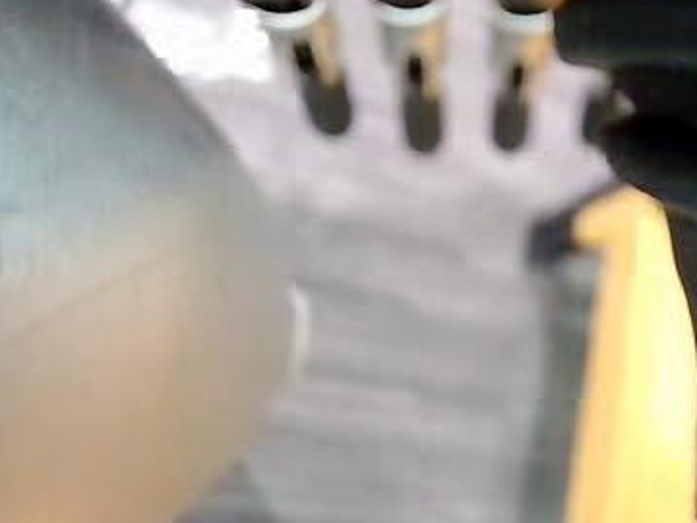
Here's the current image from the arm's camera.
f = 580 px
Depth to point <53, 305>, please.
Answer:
11.2 cm
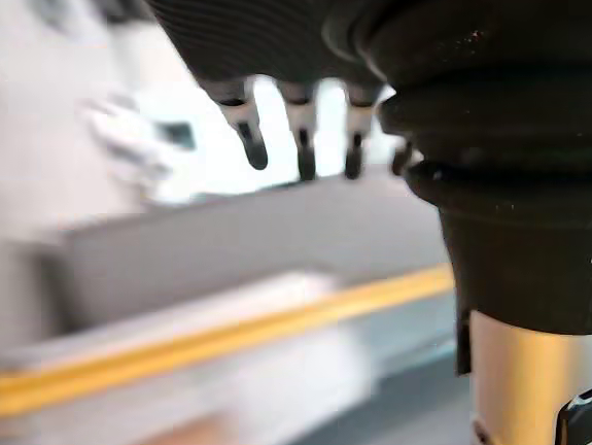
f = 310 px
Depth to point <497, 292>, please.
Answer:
6.2 cm
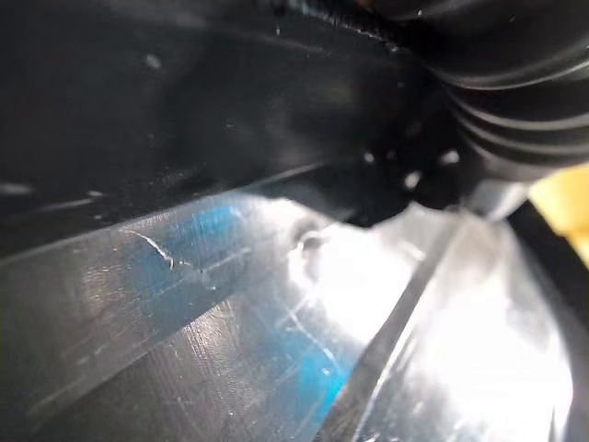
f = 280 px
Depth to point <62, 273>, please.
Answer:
5.9 cm
